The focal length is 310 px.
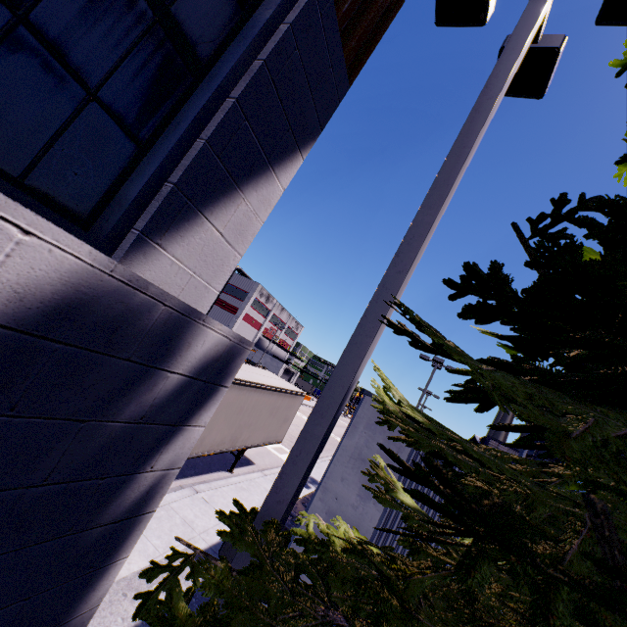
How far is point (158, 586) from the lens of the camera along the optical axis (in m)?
1.27

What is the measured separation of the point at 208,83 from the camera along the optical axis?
1.19m

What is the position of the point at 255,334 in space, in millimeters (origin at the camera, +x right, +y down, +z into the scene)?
(-11307, 4086, 60812)

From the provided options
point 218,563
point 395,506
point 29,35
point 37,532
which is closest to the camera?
point 29,35

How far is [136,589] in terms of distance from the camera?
5.81m

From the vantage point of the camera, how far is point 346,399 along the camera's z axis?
8.15 ft

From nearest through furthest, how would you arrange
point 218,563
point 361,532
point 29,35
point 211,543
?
point 29,35 → point 218,563 → point 361,532 → point 211,543

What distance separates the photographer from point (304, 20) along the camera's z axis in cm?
133

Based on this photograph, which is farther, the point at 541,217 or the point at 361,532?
the point at 361,532

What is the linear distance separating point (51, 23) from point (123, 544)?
182 cm

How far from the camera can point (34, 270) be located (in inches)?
28.0

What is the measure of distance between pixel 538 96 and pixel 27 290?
6029 mm

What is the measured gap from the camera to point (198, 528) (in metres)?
8.33

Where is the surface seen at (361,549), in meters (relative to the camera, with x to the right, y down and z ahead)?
(0.33, 1.62, 2.16)

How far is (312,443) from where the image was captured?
2.35 metres

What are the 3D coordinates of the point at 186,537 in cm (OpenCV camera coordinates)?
(-317, 560, 784)

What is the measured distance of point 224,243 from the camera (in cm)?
143

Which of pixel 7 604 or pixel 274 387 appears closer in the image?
pixel 7 604

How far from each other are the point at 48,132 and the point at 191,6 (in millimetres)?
660

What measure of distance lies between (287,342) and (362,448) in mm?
69408

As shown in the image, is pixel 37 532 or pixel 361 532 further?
pixel 361 532

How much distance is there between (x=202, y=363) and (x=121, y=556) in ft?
3.01

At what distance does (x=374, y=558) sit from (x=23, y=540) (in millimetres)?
1983
